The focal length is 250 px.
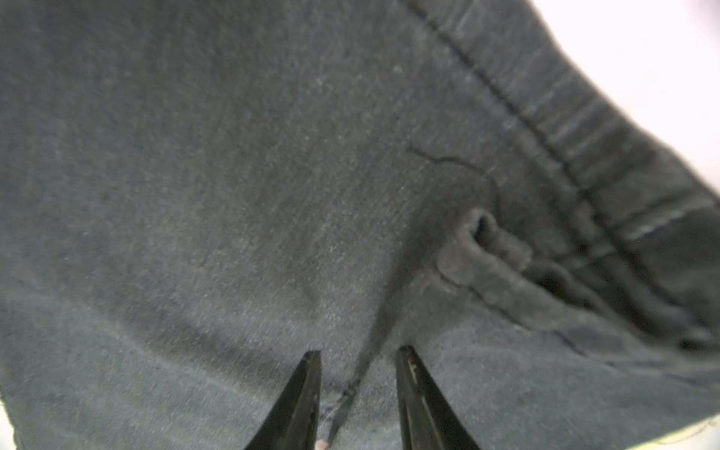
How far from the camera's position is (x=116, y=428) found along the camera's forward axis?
0.537ft

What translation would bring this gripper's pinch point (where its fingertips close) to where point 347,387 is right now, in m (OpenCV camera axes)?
(-0.005, 0.022, 0.023)

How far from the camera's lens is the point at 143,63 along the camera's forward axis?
0.07m

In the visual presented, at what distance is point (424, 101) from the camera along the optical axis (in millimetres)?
66

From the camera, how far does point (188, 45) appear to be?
65mm

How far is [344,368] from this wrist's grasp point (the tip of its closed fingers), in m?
0.02

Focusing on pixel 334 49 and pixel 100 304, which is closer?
pixel 334 49

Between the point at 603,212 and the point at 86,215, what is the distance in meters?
0.17

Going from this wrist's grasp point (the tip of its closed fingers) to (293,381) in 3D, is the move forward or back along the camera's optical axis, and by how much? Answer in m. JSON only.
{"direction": "back", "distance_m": 0.023}

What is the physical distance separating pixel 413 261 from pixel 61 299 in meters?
0.15

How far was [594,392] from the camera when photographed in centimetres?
9.6

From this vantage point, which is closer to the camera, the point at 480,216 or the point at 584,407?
the point at 480,216

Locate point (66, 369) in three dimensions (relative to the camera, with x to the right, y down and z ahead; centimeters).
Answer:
(-15.8, 7.5, 13.7)

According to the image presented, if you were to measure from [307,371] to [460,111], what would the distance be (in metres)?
0.08

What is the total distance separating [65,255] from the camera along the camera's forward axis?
0.10m

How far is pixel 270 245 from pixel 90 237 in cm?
6.9

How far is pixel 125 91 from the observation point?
0.07 metres

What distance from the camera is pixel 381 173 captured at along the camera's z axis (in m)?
0.07

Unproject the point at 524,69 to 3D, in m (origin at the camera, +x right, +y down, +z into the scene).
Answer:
(0.040, -0.034, 0.060)

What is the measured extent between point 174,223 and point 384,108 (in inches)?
3.17

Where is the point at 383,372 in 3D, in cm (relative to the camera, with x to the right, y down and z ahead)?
(1.2, 6.1, 11.0)

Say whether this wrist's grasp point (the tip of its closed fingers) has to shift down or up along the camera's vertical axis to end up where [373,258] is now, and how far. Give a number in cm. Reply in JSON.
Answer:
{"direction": "up", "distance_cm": 3.9}

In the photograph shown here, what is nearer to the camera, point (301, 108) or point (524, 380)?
point (301, 108)

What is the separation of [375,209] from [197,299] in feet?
0.27

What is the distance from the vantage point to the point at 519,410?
0.11 metres

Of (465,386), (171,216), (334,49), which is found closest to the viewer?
(334,49)

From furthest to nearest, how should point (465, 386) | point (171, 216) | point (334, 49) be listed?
point (465, 386) > point (171, 216) > point (334, 49)
